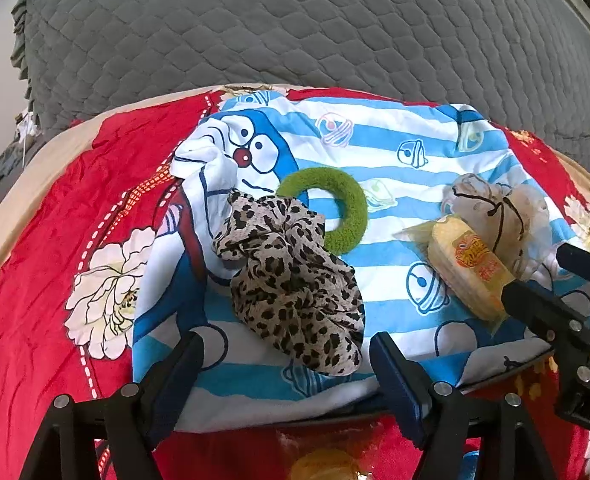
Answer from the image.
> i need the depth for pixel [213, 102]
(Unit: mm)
It's 298 mm away.
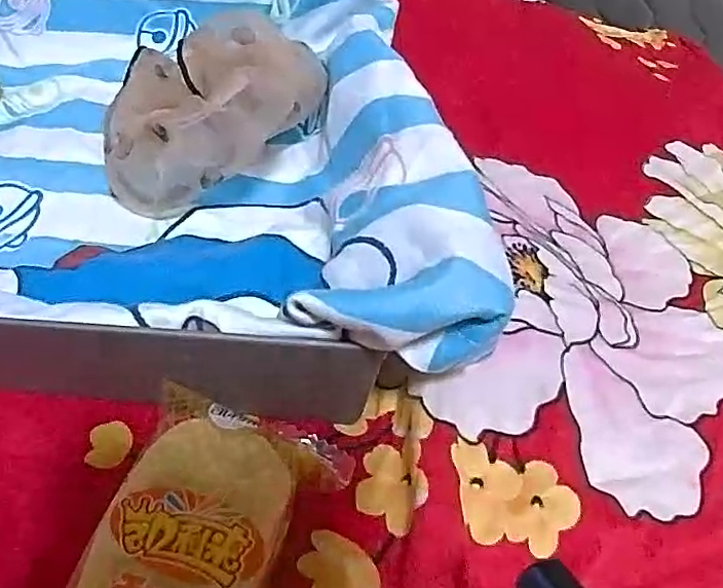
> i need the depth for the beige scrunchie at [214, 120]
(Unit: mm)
It's 210 mm away.
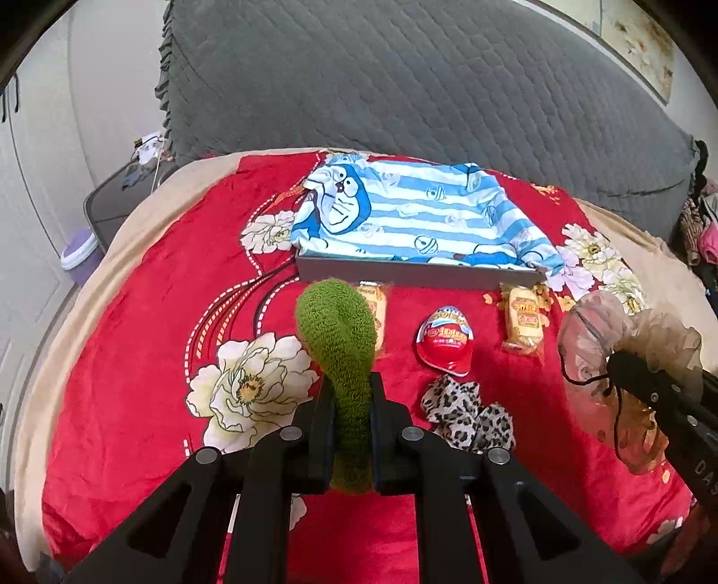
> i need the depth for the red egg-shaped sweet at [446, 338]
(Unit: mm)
It's 232 mm away.
